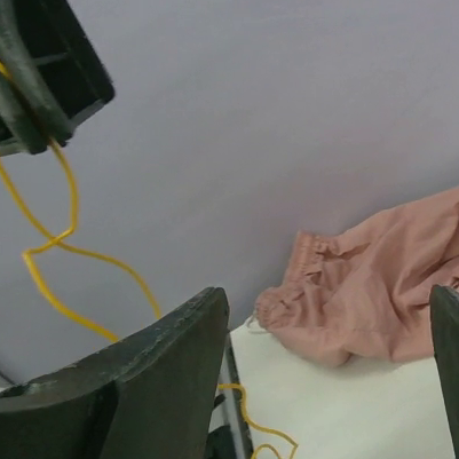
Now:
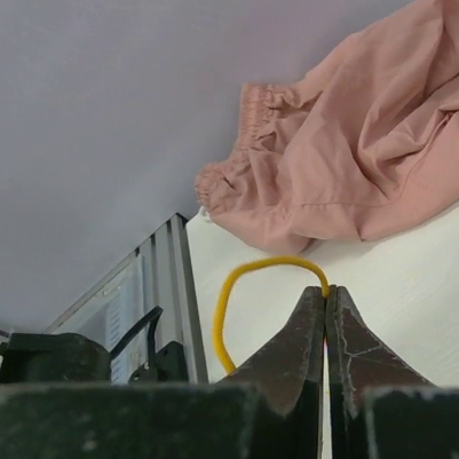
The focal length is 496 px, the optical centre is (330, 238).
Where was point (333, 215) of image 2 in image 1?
[374, 340]
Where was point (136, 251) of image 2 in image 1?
hidden
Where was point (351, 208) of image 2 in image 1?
[387, 337]
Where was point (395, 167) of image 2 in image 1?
[418, 311]
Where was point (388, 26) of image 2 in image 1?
[418, 213]
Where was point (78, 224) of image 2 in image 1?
[140, 320]
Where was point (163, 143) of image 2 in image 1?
[226, 266]
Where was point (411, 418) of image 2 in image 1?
on the gripper
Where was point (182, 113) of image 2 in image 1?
[247, 246]
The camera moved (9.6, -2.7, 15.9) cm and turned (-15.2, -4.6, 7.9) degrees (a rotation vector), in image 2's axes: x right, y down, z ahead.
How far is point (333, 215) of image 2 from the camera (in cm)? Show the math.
In image 1: (374, 340)
Lens distortion: small
Corrected for the turn = (374, 340) rotated by (15.2, 4.6, -7.9) degrees = (418, 198)
Disparity in x = 418 − 333 = 85 px
Pixels from centre = 418 − 330 = 88 px
Depth = (focal length × move right − pixels from centre × move ahead) / disparity = (496 × 9.6 − 88 × 15.9) / 85 = (4761.6 − 1399.2) / 85 = 3362.4 / 85 = 39.6 cm
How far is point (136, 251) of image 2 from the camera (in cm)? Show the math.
In image 1: hidden, so can't triangulate
Estimated depth ≈ 65.8 cm
